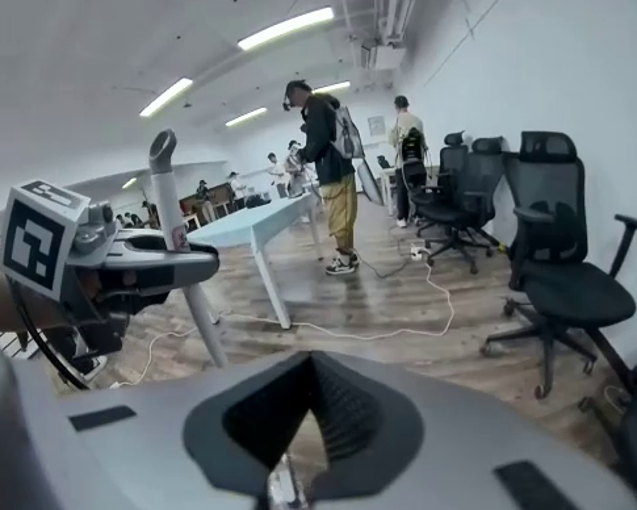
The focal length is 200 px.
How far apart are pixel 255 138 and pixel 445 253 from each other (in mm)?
6025

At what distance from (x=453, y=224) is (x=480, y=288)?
0.538m

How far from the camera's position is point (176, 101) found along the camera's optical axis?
311.0 centimetres

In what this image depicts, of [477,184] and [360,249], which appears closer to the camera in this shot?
[477,184]

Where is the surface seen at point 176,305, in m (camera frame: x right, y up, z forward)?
(-1.602, -0.577, 1.912)

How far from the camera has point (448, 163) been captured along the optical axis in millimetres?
2073

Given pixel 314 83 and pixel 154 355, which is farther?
pixel 314 83

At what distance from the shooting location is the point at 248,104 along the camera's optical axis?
4450 mm

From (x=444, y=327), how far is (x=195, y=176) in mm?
6606

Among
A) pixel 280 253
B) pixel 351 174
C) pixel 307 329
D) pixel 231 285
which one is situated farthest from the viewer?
pixel 280 253

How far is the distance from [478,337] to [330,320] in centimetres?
93.7

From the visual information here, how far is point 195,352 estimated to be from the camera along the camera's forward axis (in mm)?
1228

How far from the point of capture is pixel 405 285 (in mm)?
1510

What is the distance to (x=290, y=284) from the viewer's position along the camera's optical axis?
1.902m

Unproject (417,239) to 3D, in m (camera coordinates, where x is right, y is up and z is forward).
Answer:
(1.179, 0.179, 2.230)

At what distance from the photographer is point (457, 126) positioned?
76.00 inches

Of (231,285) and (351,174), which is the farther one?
(231,285)

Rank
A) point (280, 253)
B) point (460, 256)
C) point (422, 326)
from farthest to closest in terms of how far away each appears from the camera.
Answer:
point (280, 253)
point (460, 256)
point (422, 326)

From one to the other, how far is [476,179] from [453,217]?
0.622 m

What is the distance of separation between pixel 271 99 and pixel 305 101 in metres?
4.476

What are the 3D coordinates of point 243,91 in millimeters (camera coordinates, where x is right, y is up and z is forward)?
(-1770, 3926, 3750)

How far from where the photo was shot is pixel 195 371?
3.502 feet

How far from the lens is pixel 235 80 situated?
323.3 cm
